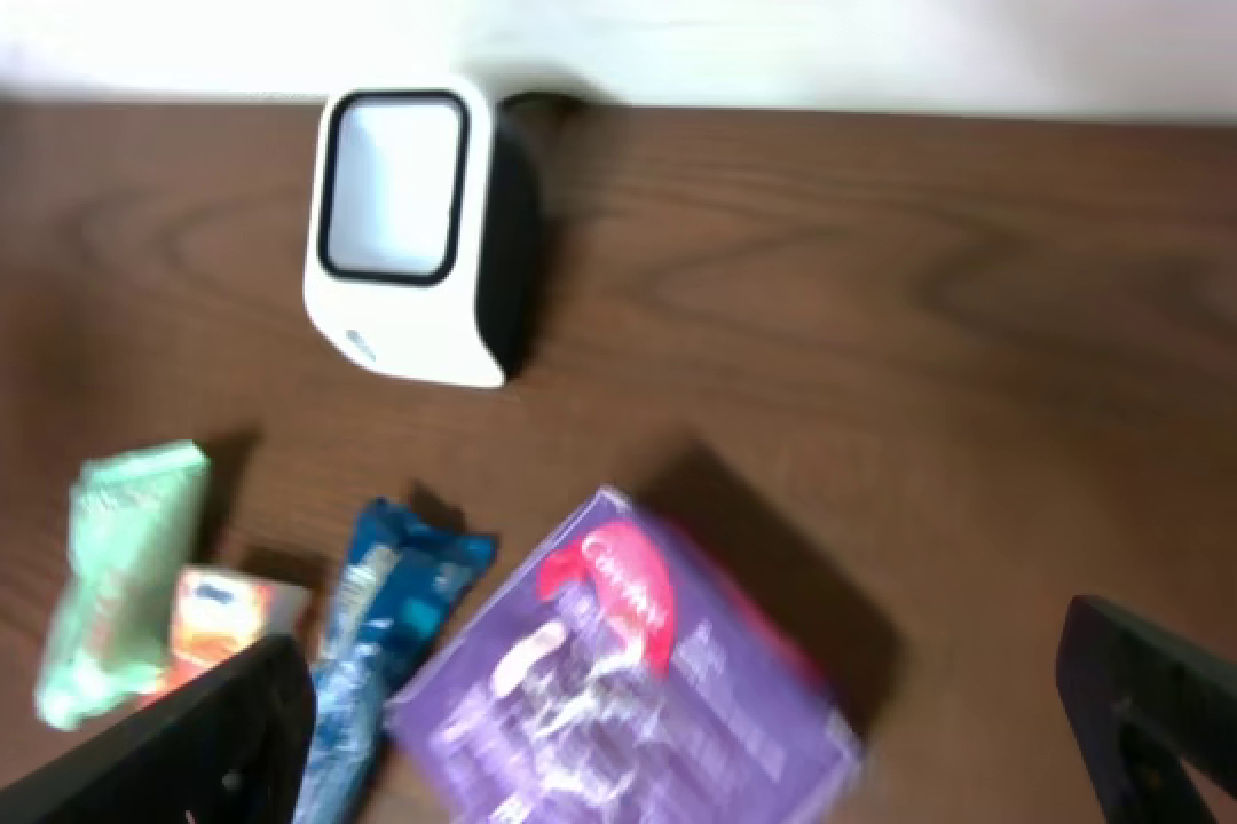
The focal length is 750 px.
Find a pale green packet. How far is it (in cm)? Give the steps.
Pixel: (136, 493)
Endpoints: (93, 714), (146, 449)
Apparent span = √((146 − 93)² + (714 − 449)²) = 270 px
Actual span ≈ 12.0 cm
Distance from the camera = focal length × actual span / apparent span = 750 × 12.0 / 270 = 33.3 cm
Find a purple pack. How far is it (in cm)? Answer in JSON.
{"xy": [615, 701], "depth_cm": 23.6}
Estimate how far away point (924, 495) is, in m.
0.294
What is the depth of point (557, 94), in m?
0.384
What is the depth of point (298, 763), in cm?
8.7
